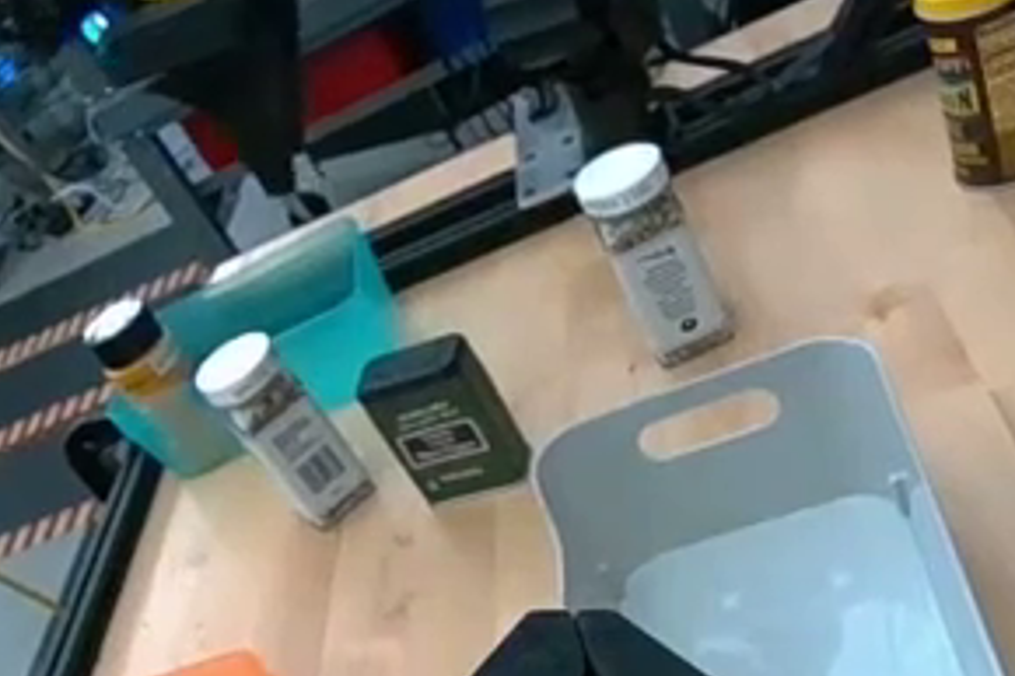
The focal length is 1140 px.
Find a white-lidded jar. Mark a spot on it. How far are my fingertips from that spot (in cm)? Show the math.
Where the fingertips would meet: pixel (576, 675), depth ≈ 11.0 cm
White-lidded jar: pixel (628, 201), depth ≈ 53.8 cm
Forward = object depth − fingertip depth = 53.8 − 11.0 = 42.8 cm
Right of the fingertips ≈ 6.4 cm
Down from the fingertips ≈ -14.9 cm
Total distance = √(forward² + right² + down²) = √(42.8² + 6.4² + (-14.9)²) = 45.8 cm
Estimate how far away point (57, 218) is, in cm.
427.8
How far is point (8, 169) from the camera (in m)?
4.59
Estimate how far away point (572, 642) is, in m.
0.10
